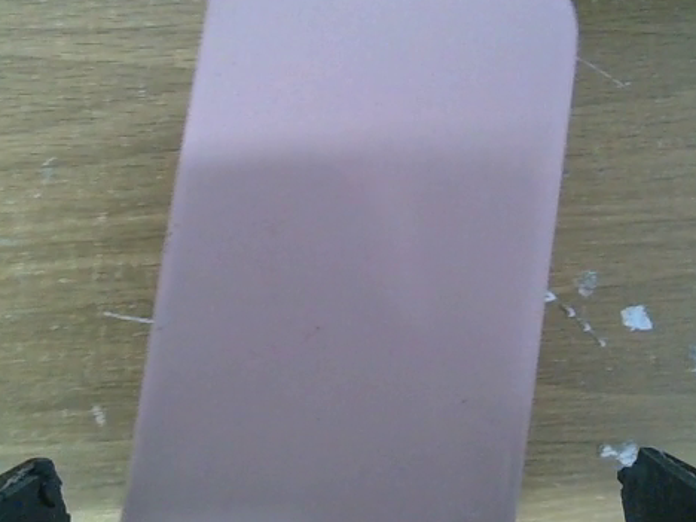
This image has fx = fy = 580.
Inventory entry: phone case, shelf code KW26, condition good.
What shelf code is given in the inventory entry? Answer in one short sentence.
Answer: The shelf code is KW26.
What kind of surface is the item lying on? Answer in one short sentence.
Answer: It is lying on a scuffed surface with a wood grain.
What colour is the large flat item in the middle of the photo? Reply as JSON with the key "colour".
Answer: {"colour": "pale pink"}
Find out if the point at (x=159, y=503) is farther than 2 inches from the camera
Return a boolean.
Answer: true
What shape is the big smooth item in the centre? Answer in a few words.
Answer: A rectangle with rounded corners
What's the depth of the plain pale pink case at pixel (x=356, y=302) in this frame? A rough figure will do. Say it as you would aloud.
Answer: four inches
